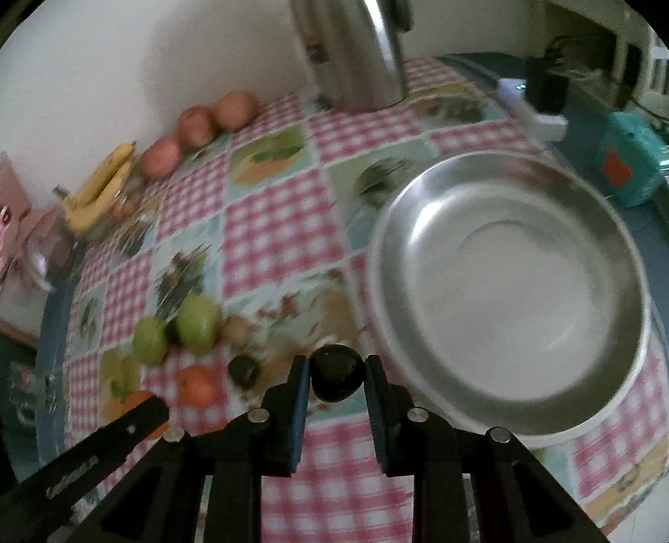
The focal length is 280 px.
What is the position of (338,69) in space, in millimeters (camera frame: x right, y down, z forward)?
(5, -255, 280)

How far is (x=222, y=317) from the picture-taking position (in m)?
0.24

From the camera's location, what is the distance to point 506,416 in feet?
0.43

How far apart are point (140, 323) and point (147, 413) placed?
0.14 meters

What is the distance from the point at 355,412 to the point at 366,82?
361mm

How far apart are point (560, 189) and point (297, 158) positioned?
0.940 ft

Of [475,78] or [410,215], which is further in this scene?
[475,78]

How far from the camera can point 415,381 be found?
0.14 m

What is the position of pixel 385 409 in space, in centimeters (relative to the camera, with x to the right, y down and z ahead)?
(1.6, 4.2, 7.6)

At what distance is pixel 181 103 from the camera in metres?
0.38

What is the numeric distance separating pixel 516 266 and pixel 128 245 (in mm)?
504

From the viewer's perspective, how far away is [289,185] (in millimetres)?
293

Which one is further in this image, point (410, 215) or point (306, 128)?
point (306, 128)

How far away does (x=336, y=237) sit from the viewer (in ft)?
0.80

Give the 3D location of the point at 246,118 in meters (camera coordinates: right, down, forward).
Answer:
(-0.142, -0.253, 0.387)

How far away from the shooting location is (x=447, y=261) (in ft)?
0.67

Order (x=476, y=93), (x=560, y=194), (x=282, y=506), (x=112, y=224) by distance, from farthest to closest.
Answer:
1. (x=112, y=224)
2. (x=476, y=93)
3. (x=560, y=194)
4. (x=282, y=506)

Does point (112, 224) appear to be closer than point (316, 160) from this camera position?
No

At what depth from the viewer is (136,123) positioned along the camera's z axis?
14.66 inches

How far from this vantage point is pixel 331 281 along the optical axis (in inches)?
8.88

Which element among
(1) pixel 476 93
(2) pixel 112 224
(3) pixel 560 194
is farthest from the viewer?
(2) pixel 112 224

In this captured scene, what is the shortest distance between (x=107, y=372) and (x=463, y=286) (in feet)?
1.39

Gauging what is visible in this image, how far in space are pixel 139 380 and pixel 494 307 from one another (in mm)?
357
